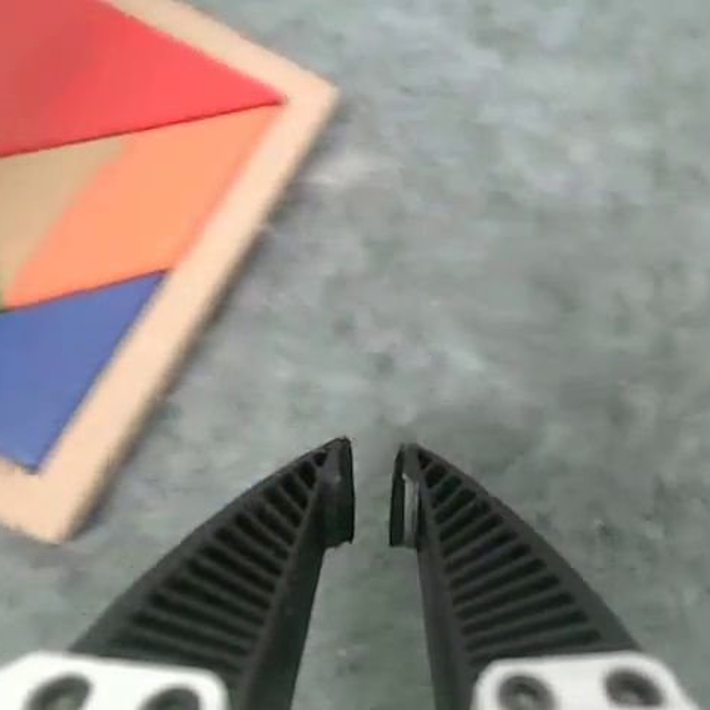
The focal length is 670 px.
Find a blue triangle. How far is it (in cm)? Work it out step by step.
Location: (6, 376)
Opposite edges: (31, 306), (61, 429)
Size in pixels = sqrt((61 - 31)**2 + (429 - 306)**2) = 127 px
Real size ~ 2.8 cm
Depth = focal length * real size / size in pixels = 670 * 2.8 / 127 = 14.8 cm
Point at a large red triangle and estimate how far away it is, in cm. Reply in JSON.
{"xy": [62, 73], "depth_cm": 15.1}
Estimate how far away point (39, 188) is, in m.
0.15
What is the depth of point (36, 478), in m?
0.14
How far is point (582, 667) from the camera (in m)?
0.07
